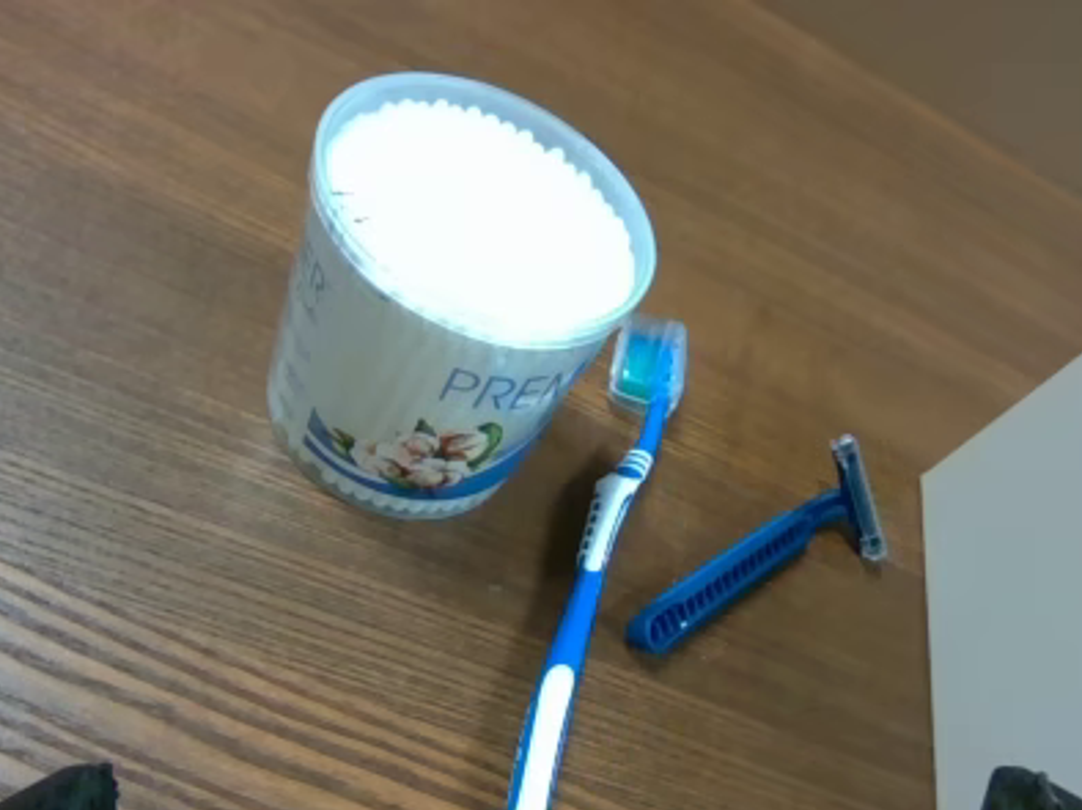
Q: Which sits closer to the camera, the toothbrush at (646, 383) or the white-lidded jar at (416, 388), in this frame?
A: the white-lidded jar
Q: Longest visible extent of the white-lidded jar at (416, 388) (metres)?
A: around 0.110 metres
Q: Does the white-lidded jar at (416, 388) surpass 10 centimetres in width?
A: no
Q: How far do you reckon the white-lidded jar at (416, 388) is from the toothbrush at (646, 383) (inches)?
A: around 4.7 inches
